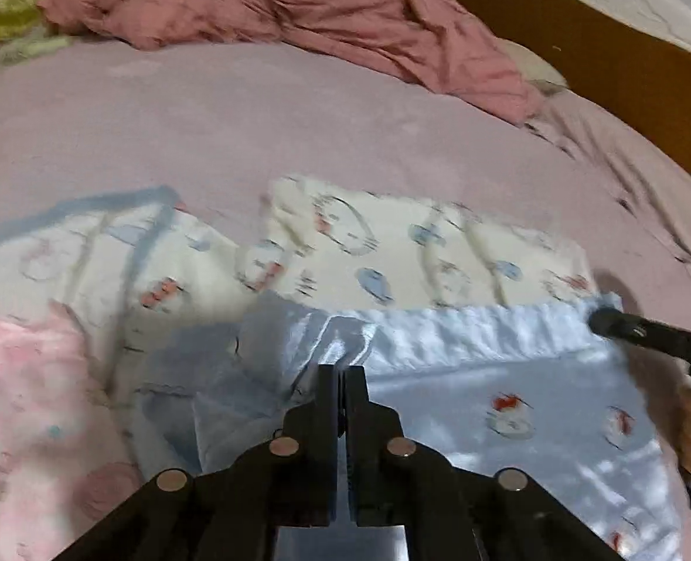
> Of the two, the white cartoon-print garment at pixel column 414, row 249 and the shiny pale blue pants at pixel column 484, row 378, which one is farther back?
the white cartoon-print garment
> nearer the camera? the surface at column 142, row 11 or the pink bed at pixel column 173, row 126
the pink bed at pixel column 173, row 126
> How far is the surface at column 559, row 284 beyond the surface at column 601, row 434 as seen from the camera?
roughly 8.1 centimeters
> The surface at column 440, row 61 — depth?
roughly 50.0 centimeters
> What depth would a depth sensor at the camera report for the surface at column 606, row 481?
roughly 14.7 centimeters
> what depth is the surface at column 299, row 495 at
roughly 6.6 centimeters
